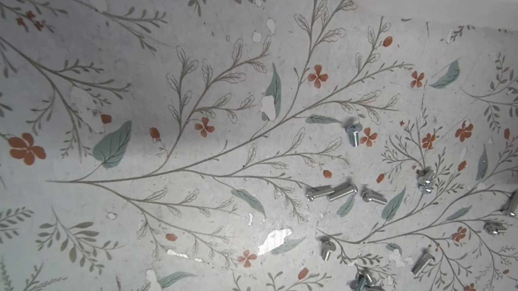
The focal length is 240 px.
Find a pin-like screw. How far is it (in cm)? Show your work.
Position in the image: (510, 211)
Opposite edges: (508, 215), (516, 190)
Apparent span = √((516 - 508)² + (215 - 190)²) = 26 px
True span ≈ 2.4 cm
Depth = focal length × true span / apparent span = 240 × 2.4 / 26 = 22.2 cm
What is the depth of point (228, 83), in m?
0.157
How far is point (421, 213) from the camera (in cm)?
21.3
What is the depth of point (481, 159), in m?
0.211
